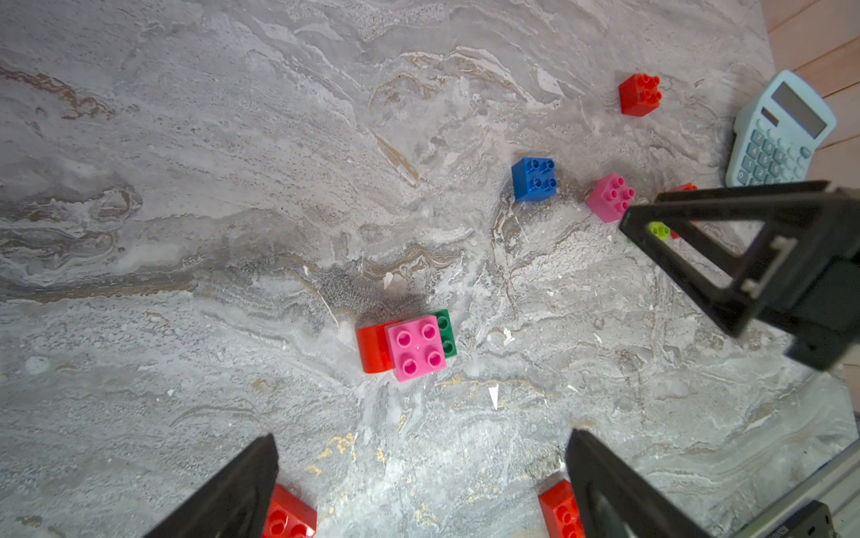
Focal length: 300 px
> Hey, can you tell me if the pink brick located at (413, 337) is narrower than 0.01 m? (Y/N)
N.
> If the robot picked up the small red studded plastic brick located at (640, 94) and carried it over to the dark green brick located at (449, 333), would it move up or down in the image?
Down.
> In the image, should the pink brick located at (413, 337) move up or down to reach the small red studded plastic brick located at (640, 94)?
Up.
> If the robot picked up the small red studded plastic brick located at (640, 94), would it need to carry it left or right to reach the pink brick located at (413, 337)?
Left.
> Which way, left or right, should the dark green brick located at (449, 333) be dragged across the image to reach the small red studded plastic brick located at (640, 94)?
Right.
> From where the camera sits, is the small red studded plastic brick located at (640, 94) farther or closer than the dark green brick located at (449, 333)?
Farther.
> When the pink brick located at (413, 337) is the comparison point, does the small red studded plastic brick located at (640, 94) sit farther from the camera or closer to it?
Farther.
